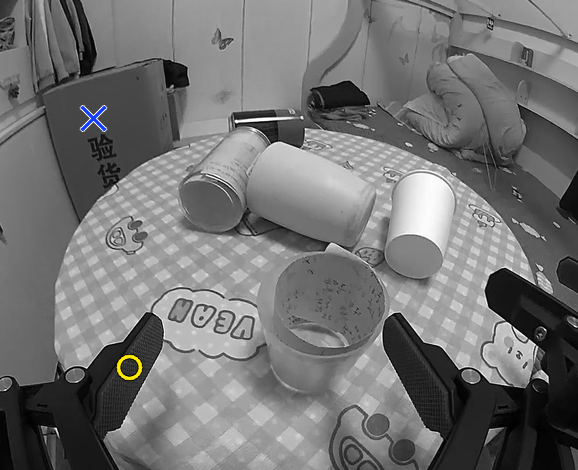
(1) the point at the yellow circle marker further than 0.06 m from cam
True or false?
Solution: True.
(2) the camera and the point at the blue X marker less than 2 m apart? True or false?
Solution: True.
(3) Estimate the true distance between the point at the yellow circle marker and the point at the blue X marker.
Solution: 1.044 m.
